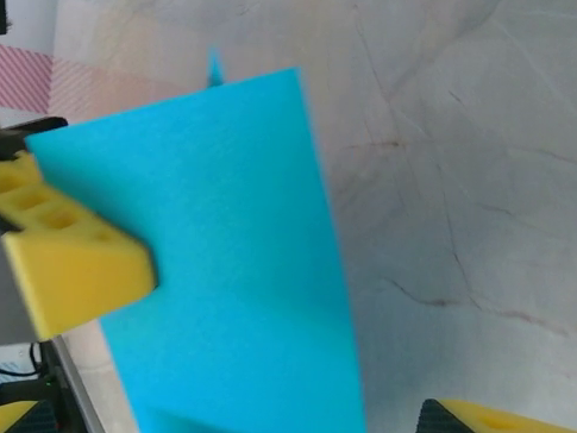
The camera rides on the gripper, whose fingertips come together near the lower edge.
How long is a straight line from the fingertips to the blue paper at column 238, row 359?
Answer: approx. 35 millimeters
